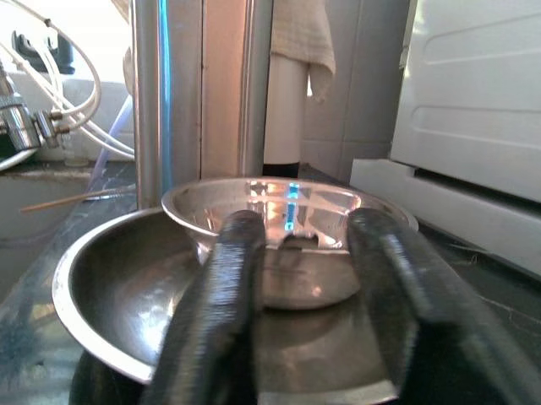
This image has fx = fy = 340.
[request] I'd like to know how much farther the spot at pixel (509, 61) is than the small bowl @ (287, 215) from where the camera is.
[1] 51mm
[2] 85mm
[3] 140mm
[reply] [2]
[request] I want to know how far the spot at pixel (122, 335) is from the camera.
[1] 26mm
[2] 148mm
[3] 83mm
[4] 46mm
[reply] [2]
[request] What's the z-distance of the spot at pixel (69, 191) from the camera?
[1] 839mm
[2] 466mm
[reply] [2]
[request] Estimate how far from the lens the spot at pixel (166, 286) is.
[1] 1582mm
[2] 191mm
[3] 386mm
[4] 781mm
[reply] [2]
[request] Estimate the distance between the camera and the spot at pixel (434, 84).
[1] 202mm
[2] 99mm
[3] 845mm
[4] 413mm
[reply] [4]
[request] Find the distance between the spot at pixel (487, 61) and the camera.
[1] 694mm
[2] 175mm
[3] 349mm
[reply] [3]
